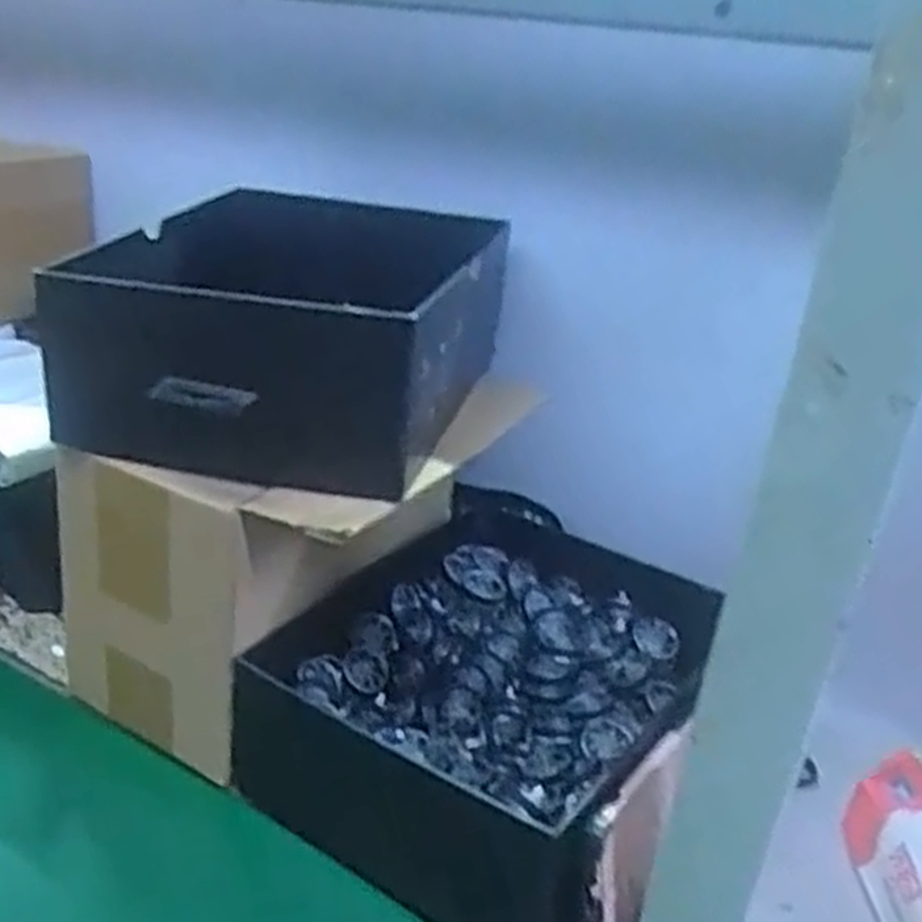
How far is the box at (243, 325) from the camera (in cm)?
56.4
